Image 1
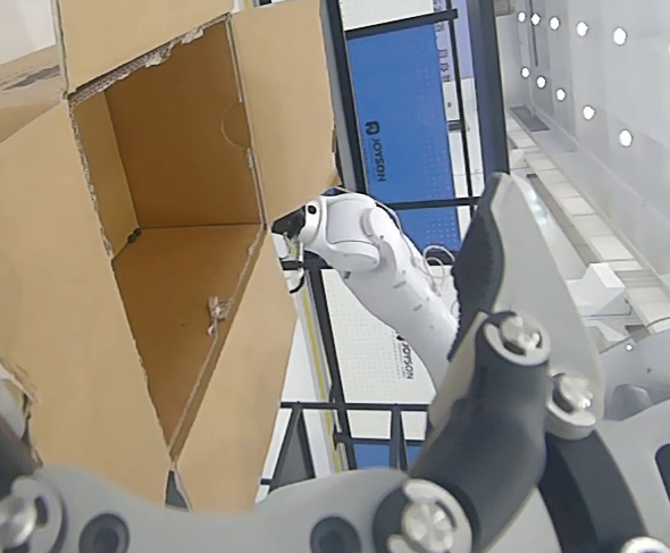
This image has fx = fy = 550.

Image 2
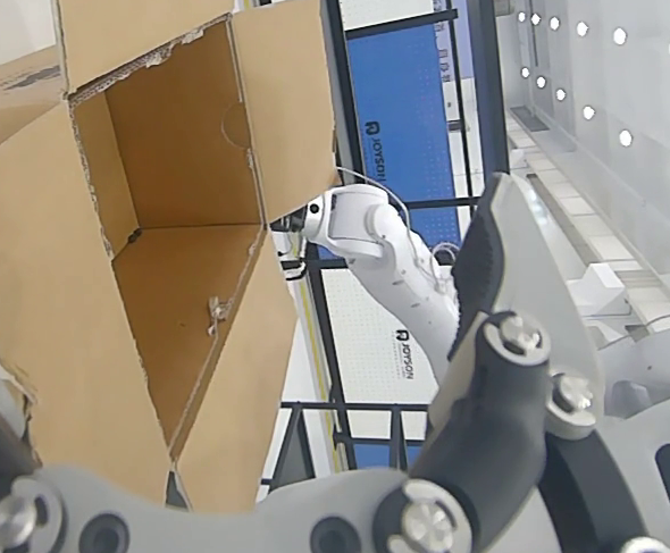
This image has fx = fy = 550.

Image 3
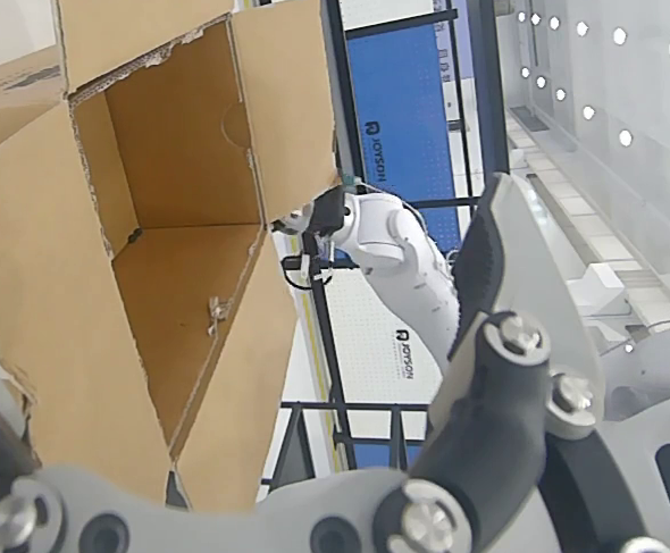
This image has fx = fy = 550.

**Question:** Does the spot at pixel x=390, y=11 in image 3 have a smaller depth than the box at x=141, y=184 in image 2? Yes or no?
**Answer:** No

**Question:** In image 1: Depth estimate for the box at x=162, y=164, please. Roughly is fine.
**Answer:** 0.6 m

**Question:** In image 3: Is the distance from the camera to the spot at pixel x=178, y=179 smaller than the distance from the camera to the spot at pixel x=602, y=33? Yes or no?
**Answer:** Yes

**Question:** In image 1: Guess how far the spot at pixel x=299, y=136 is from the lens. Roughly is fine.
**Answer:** 0.6 m

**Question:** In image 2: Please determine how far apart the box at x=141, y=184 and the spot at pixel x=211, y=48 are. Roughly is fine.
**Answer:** 0.2 m

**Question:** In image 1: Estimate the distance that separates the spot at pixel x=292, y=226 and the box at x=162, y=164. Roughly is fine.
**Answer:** 0.2 m

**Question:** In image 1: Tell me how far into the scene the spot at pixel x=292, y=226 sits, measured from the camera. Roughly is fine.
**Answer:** 0.7 m

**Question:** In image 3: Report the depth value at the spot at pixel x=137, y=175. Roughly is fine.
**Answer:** 0.6 m

